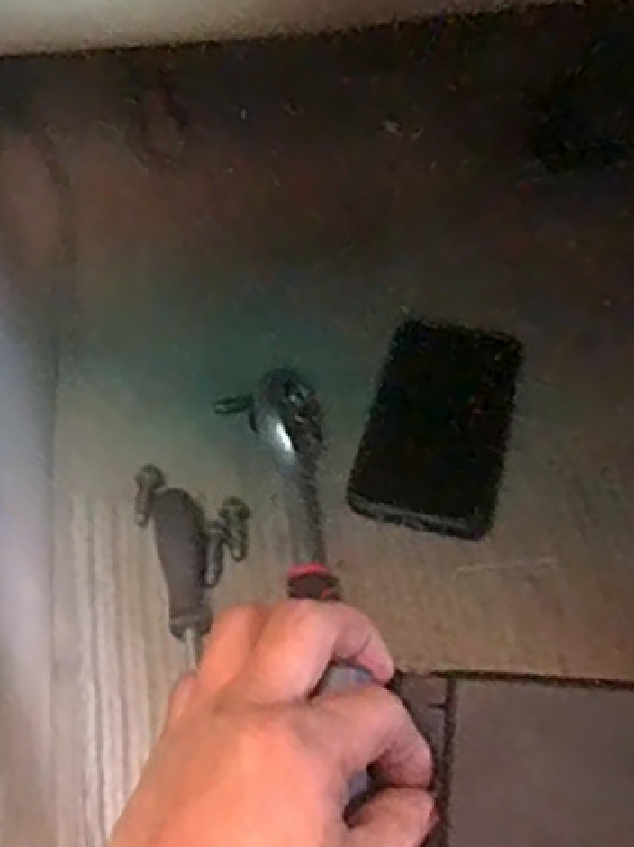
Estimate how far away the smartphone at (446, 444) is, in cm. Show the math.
Opposite edges: (456, 324), (415, 530)
Real size across the line of sight ≈ 12.8 cm
Size in the image = √((456 − 415)² + (530 − 324)²) = 210 px
Focal length ≈ 1050 px
Distance = focal length × real size ÷ size in the image = 1050 × 12.8 ÷ 210 = 64.0 cm
